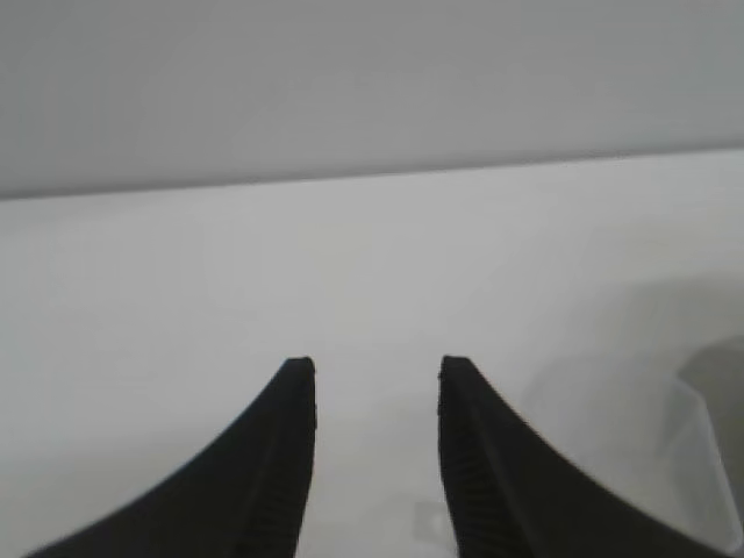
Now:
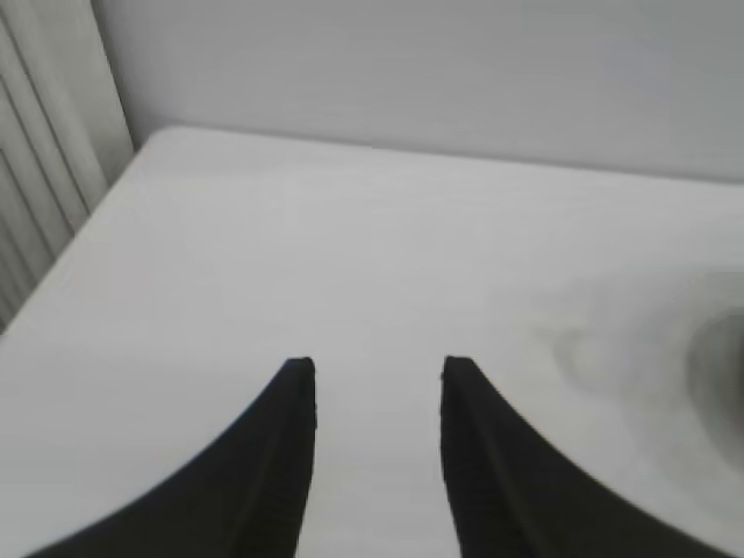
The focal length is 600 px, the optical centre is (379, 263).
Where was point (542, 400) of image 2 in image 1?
out of view
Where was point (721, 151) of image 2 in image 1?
[584, 140]
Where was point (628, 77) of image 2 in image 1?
[451, 50]
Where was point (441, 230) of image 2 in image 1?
[214, 339]
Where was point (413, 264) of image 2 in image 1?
[164, 422]
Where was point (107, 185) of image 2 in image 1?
out of view
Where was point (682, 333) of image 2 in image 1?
[649, 428]
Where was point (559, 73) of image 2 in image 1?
[354, 56]
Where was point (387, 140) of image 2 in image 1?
[108, 201]
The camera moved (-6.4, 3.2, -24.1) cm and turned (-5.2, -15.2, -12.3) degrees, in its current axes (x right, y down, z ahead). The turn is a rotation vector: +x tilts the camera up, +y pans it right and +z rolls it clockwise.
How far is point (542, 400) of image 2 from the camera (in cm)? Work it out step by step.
Match in image 1: out of view, so can't triangulate
Depth by eye ≈ 44.6 cm
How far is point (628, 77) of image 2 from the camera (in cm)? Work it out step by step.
Match in image 1: (451, 50)
Lens distortion: small
Without the rotation = (451, 50) rotated by (5.2, 15.2, 12.3) degrees = (685, 7)
Disparity in y = 7 − 77 = -70 px
Pixels from centre = 7 − 263 = -256 px
Depth = (focal length × move down − pixels from centre × move ahead) / disparity = (600 × 3.2 − (-256) × (-24.1)) / (-70) = (1920 − 6169.6) / (-70) = -4249.6 / (-70) = 60.7 cm
